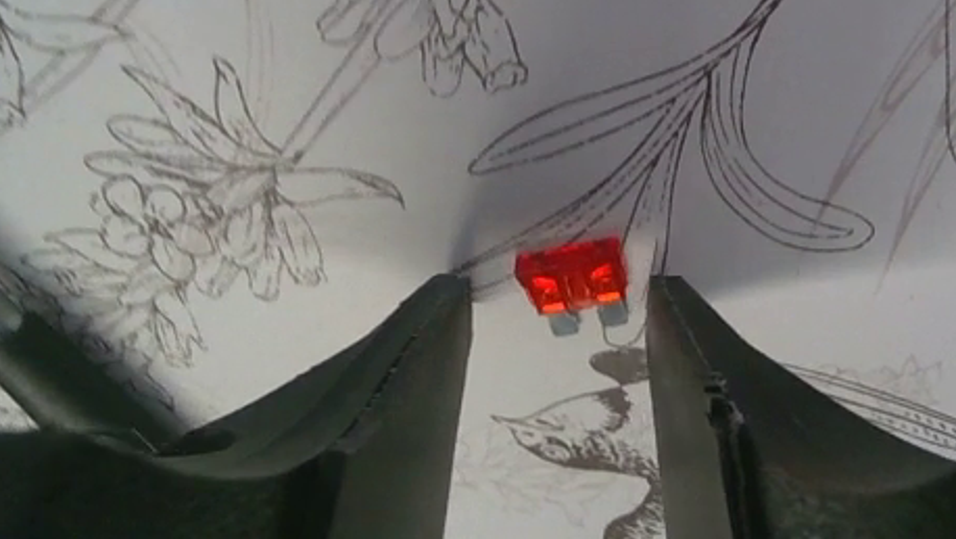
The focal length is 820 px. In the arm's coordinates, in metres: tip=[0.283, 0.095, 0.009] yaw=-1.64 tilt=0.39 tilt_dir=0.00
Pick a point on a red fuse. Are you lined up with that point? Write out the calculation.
Red fuse: pixel (572, 276)
Going straight down, the gripper lands at: (537, 294)
Error right in the picture ≈ 0.006 m
Error up in the picture ≈ 0.004 m
Picture right, in the arm's axes = (cos(yaw), sin(yaw)) = (cos(-1.64), sin(-1.64)) = (-0.069, -0.998)
Picture up, in the arm's axes = (-sin(yaw), cos(yaw)) = (0.998, -0.069)
Move = error right · picture right + error up · picture up = 0.006 · (-0.069, -0.998) + 0.004 · (0.998, -0.069) = (0.004, -0.006) m
Goal = tip + move = (0.283, 0.095) + (0.004, -0.006) = (0.287, 0.089) m
Length of the move = √(0.004² + (-0.006)²) = 0.007 m
Lined up (within 0.02 m)? 0.007 < 0.02, so yes
